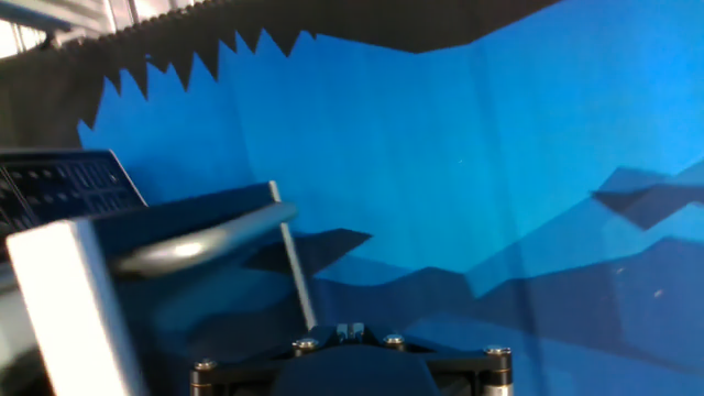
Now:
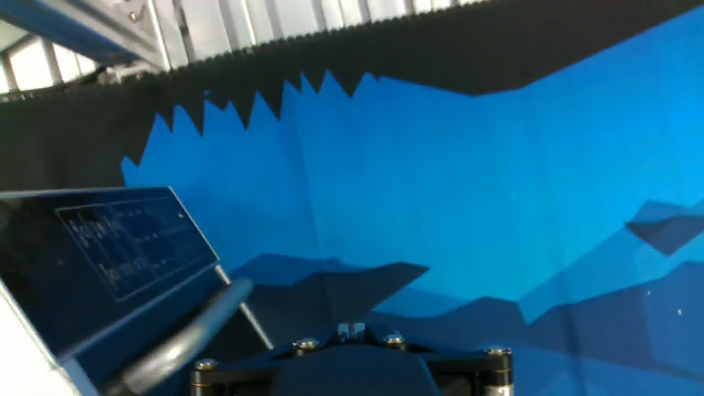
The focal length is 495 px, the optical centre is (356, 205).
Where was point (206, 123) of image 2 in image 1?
[149, 86]
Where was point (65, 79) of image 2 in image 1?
[27, 47]
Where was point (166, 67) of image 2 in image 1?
[109, 32]
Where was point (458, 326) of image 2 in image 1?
[401, 296]
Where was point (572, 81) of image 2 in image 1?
[531, 29]
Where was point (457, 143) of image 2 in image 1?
[399, 102]
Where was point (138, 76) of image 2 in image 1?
[79, 41]
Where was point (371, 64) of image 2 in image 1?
[306, 21]
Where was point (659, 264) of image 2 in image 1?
[633, 239]
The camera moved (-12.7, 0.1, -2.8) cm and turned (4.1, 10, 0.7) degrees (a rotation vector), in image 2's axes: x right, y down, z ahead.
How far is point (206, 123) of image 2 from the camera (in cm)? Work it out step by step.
In image 1: (149, 86)
Lens distortion: small
Without the rotation = (149, 86) rotated by (-4.1, -10, -0.7) degrees = (41, 117)
Disparity in x = 41 - 206 = -165 px
Pixels from centre = 41 - 356 = -315 px
Depth = (focal length * move right - pixels from centre * move ahead) / disparity = (495 * (-12.7) - (-315) * (-2.8)) / (-165) = (-6286.5 - 882) / (-165) = -7168.5 / (-165) = 43.4 cm
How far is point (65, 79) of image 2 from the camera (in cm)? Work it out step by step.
In image 1: (27, 47)
Lens distortion: small
Without the rotation = (27, 47) rotated by (-4.1, -10, -0.7) degrees = (-108, 70)
Disparity in x = -108 - 65 = -173 px
Pixels from centre = -108 - 356 = -464 px
Depth = (focal length * move right - pixels from centre * move ahead) / disparity = (495 * (-12.7) - (-464) * (-2.8)) / (-173) = (-6286.5 - 1299.2) / (-173) = -7585.7 / (-173) = 43.8 cm
